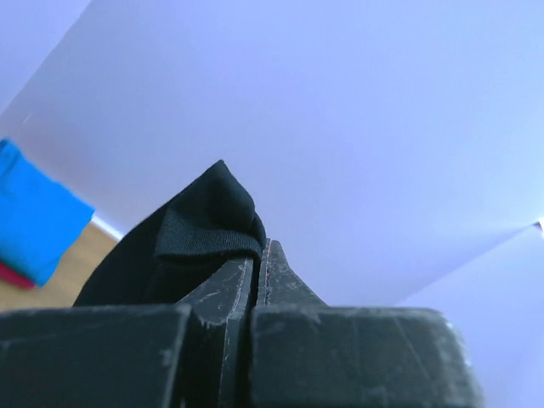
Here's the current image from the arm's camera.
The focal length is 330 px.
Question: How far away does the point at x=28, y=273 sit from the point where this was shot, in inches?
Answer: The point at x=28, y=273 sits about 23.4 inches away.

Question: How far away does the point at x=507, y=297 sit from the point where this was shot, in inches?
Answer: The point at x=507, y=297 sits about 39.2 inches away.

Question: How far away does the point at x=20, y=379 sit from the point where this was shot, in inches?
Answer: The point at x=20, y=379 sits about 1.2 inches away.

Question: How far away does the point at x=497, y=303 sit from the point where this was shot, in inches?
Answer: The point at x=497, y=303 sits about 39.4 inches away.

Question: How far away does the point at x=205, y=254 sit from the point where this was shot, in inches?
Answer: The point at x=205, y=254 sits about 4.9 inches away.

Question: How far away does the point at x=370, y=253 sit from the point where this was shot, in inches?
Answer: The point at x=370, y=253 sits about 40.1 inches away.

